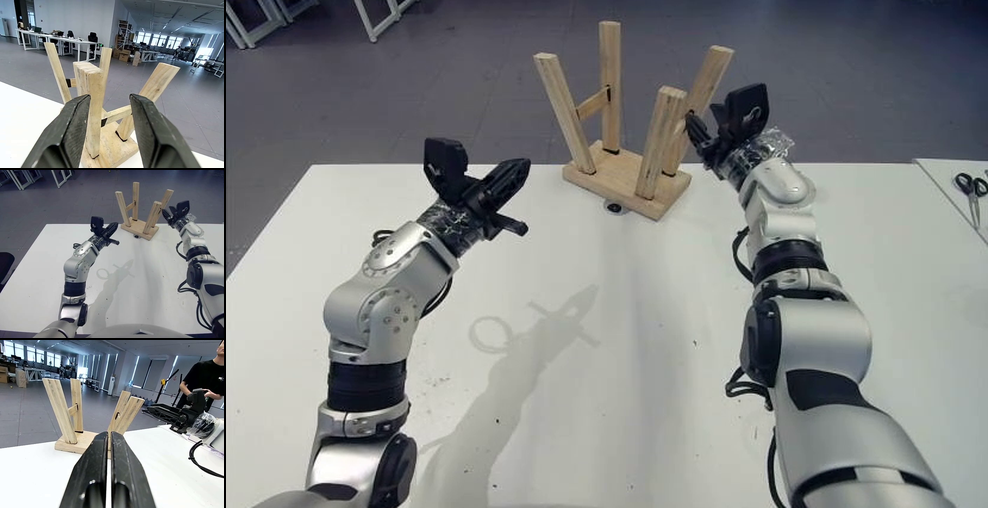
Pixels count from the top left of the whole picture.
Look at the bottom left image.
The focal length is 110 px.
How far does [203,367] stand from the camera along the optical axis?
1064 mm

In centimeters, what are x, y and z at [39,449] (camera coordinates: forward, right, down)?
(36.0, -24.4, 6.7)

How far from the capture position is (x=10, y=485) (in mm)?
240

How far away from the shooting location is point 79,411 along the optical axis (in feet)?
1.39

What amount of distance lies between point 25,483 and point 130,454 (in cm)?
30.9

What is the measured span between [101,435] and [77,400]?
360 millimetres

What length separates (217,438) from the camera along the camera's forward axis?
222 millimetres

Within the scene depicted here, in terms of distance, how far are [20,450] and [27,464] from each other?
2.71 inches

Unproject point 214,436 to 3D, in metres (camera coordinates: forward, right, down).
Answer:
(0.222, 0.216, 0.016)

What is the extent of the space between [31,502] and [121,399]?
0.40 metres

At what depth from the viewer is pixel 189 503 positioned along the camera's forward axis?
306 millimetres

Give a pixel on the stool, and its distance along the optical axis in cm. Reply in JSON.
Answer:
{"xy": [75, 441], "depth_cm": 38.4}

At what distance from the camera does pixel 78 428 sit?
46.0cm

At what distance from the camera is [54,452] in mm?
363

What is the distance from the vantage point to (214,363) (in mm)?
1029

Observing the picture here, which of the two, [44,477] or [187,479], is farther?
[187,479]

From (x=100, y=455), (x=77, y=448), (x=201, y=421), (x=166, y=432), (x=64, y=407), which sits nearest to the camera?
(x=100, y=455)

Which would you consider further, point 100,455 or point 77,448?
point 77,448
